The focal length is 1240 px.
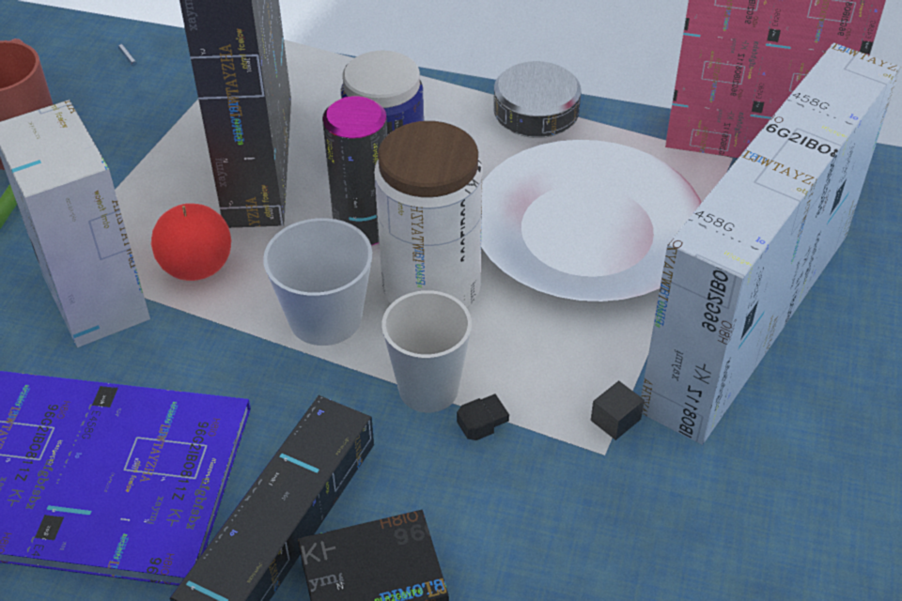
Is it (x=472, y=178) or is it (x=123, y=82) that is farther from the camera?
(x=123, y=82)

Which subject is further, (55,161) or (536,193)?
(536,193)

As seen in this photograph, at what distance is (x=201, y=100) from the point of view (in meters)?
1.02

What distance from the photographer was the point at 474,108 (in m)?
1.24

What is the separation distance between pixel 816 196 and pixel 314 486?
42.4 centimetres

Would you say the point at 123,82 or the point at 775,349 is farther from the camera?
the point at 123,82

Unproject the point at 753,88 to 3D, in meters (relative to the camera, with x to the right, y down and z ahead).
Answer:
(0.275, -0.193, 1.127)

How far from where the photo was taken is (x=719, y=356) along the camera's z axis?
0.88m

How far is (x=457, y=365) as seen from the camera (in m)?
0.95

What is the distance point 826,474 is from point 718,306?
0.19 meters

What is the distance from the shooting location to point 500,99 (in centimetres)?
120.1

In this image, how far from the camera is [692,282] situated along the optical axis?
0.85 metres

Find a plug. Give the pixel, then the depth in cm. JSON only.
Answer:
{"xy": [481, 417], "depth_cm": 95.7}

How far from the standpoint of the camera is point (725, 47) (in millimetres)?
1103

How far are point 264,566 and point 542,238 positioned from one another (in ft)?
1.35

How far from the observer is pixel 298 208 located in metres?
1.14

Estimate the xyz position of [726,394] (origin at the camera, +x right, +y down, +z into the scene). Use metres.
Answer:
(0.212, 0.073, 0.955)

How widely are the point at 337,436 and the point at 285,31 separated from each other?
5.449 feet
